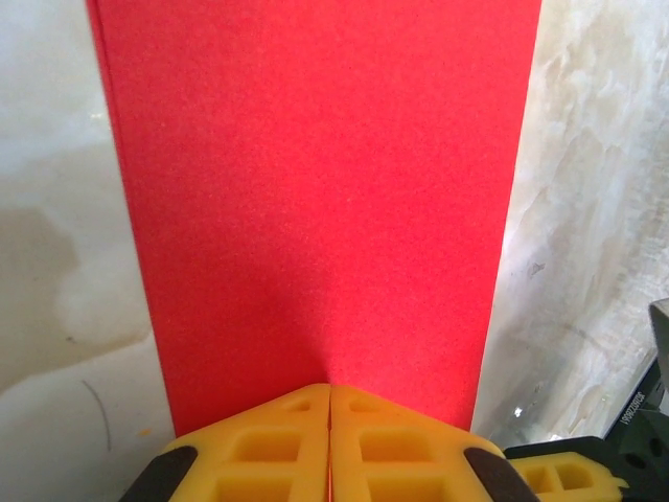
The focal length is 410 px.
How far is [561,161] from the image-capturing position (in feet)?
0.468

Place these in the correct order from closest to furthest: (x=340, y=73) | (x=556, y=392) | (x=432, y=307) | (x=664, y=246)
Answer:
1. (x=340, y=73)
2. (x=432, y=307)
3. (x=556, y=392)
4. (x=664, y=246)

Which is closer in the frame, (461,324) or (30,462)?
(30,462)

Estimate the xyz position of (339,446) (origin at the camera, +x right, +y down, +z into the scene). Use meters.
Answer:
(0.002, 0.030, 0.065)

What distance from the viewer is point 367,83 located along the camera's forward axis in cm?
7.8

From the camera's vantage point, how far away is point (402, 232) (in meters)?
0.096

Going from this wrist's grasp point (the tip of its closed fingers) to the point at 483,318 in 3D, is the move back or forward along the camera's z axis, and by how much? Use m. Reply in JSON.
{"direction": "forward", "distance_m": 0.041}

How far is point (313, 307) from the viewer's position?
3.30 inches

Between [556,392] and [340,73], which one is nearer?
[340,73]

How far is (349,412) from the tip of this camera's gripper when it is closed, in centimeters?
1.9

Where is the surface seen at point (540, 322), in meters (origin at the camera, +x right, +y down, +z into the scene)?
(0.089, 0.028, 0.170)

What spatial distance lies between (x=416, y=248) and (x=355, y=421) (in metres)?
0.046

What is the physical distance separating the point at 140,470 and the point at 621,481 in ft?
0.467

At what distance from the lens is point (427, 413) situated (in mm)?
126

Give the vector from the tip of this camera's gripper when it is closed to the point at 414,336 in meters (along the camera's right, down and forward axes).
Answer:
(0.022, -0.012, 0.017)

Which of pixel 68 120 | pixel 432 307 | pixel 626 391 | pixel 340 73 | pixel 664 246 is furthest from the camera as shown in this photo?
pixel 626 391

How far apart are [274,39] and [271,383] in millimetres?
62

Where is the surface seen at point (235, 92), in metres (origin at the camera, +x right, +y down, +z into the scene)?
(-0.014, -0.024, 0.062)

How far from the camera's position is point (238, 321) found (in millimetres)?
73

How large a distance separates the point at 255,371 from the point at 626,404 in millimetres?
395

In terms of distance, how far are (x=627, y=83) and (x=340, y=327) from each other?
0.536ft

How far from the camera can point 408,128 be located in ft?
0.289

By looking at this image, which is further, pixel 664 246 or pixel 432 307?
pixel 664 246

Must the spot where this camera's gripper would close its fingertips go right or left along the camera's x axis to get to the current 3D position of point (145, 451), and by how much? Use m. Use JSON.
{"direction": "left", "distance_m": 0.031}

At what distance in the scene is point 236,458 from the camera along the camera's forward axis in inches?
2.64

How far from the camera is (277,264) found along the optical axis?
0.247 ft
